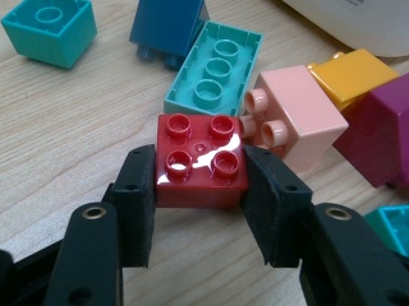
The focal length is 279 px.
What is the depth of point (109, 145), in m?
0.12
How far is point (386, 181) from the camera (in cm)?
11.1
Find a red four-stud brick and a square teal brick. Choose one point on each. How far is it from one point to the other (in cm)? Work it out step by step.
Red four-stud brick: at (201, 163), depth ≈ 8.9 cm
Square teal brick: at (49, 29), depth ≈ 13.5 cm
Offset across the image ≈ 9.4 cm
Depth offset = 13.5 - 8.9 = 4.6 cm
Total distance = √(offset across the image² + depth offset²) = √(9.4² + 4.6²) = 10.5 cm
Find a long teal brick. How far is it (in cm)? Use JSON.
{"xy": [214, 77], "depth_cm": 13.1}
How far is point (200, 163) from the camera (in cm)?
8.9
